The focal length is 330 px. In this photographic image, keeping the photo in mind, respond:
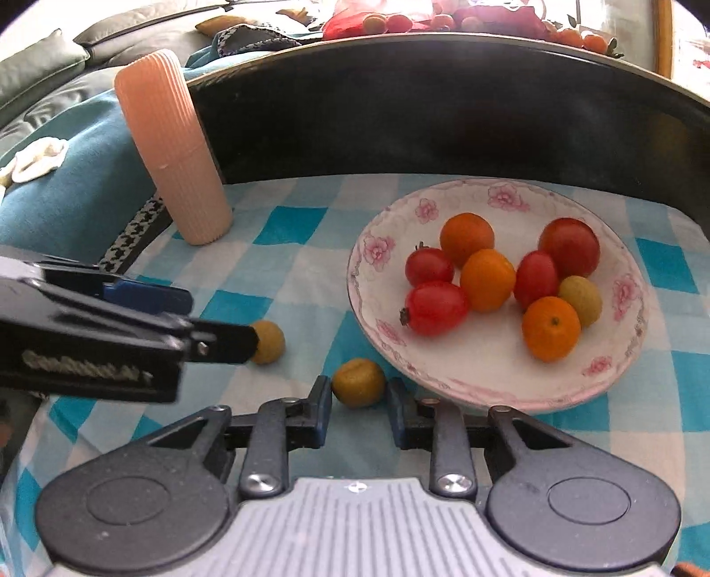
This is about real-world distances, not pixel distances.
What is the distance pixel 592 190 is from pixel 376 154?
21.2 cm

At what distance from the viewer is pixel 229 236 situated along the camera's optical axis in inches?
11.67

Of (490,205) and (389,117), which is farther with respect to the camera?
(389,117)

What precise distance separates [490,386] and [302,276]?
15.3 centimetres

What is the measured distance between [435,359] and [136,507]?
149mm

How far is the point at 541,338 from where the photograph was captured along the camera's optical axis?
145mm

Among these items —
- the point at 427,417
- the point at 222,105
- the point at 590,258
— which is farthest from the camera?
the point at 222,105

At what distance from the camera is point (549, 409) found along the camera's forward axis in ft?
0.379

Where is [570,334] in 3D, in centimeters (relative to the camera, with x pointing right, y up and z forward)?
(10.4, -1.3, 13.7)

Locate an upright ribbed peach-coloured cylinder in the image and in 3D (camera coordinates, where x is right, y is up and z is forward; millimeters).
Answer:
(173, 147), at (-149, 131, 215)

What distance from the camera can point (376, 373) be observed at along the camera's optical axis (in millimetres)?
143

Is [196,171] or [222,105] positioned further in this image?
[222,105]

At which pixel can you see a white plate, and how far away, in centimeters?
(488, 377), 15.6 centimeters

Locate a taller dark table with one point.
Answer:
(443,111)

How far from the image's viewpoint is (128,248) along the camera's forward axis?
286 mm

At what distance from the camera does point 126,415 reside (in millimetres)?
183

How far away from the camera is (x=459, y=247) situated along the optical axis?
196 millimetres

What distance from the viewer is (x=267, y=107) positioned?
27.7 centimetres

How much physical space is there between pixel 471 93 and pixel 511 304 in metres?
0.175

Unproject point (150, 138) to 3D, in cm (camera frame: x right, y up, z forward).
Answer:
(-16.7, 13.7, 20.3)
